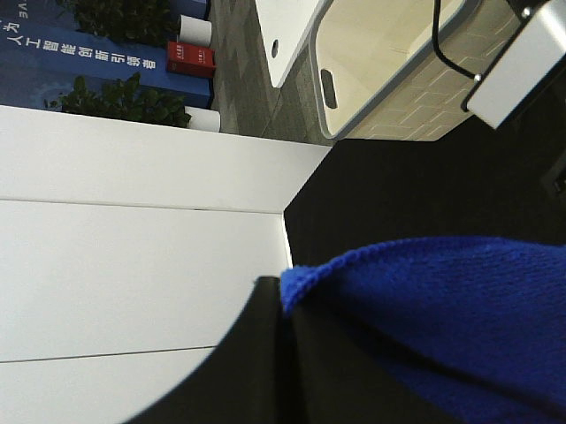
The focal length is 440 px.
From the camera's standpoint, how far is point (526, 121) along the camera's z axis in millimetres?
625

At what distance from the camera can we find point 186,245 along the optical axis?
3.962ft

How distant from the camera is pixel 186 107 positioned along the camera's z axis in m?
4.347

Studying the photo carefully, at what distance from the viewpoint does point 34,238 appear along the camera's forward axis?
1067mm

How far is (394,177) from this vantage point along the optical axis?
2.907ft

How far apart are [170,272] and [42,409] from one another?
396 mm

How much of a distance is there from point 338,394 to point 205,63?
4.873 metres

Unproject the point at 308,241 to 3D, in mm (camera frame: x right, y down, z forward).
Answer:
(76, 137, 1221)

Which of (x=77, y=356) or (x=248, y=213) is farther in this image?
(x=248, y=213)

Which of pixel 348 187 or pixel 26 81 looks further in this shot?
pixel 26 81

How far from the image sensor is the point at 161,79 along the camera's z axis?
4.520m

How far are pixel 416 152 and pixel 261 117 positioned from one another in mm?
2611

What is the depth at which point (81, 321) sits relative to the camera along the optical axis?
100.6 centimetres

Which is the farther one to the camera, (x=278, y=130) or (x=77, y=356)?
(x=278, y=130)

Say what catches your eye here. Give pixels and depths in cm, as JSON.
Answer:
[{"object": "beige bin", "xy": [379, 62], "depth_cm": 87.3}]

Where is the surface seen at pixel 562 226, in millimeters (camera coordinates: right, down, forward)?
(361, 44, 567)

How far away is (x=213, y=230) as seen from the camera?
1268 mm

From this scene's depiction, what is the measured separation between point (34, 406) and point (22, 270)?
0.989ft
